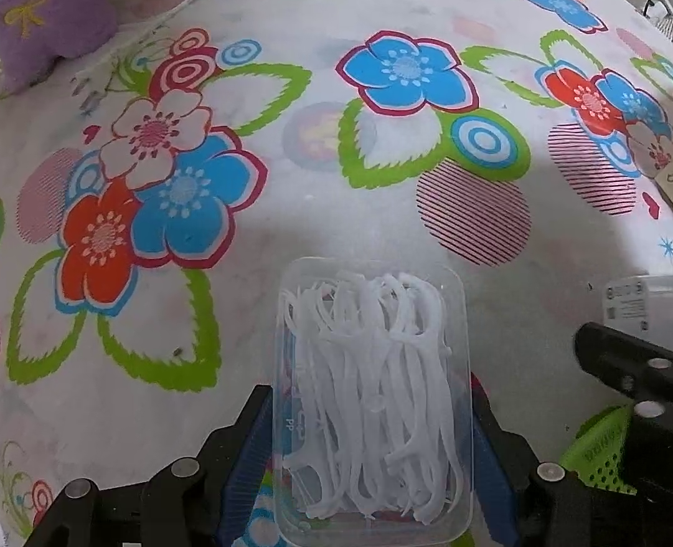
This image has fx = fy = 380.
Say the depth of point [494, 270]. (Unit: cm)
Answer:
About 15.3 cm.
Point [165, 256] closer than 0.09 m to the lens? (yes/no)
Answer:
No.
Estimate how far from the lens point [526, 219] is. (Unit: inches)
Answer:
About 6.4 in.
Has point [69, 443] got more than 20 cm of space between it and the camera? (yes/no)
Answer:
No.
